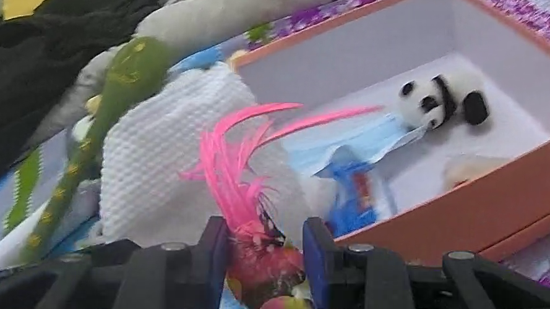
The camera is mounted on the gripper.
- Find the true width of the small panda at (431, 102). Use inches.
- roughly 2.2 in
